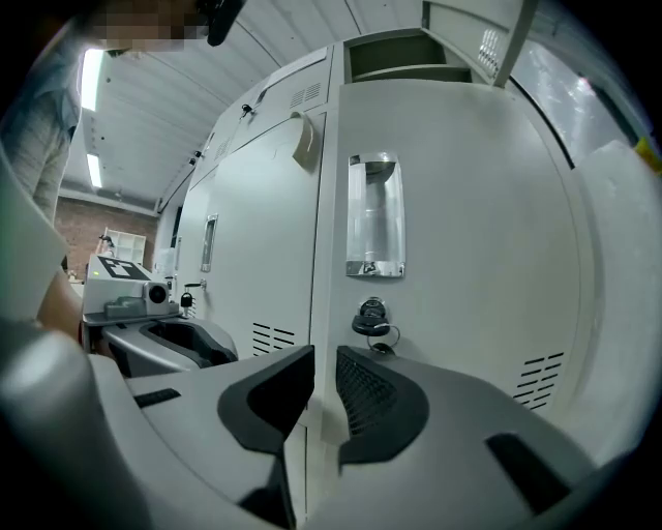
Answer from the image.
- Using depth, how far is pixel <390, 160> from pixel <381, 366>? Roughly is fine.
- Straight line: 17 cm.
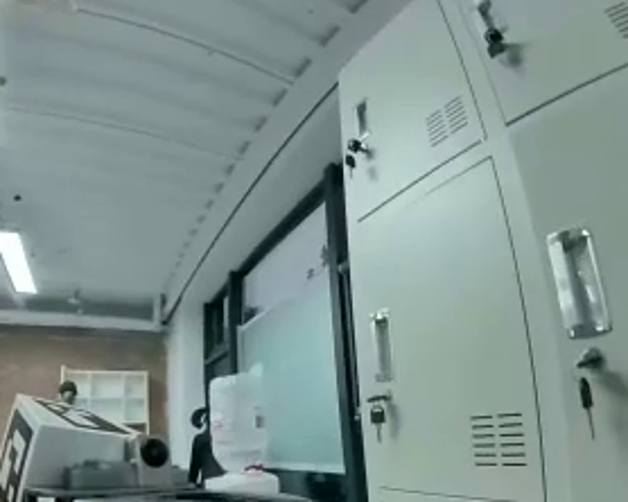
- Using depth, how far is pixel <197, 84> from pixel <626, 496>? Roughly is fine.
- Straight line: 236 cm.
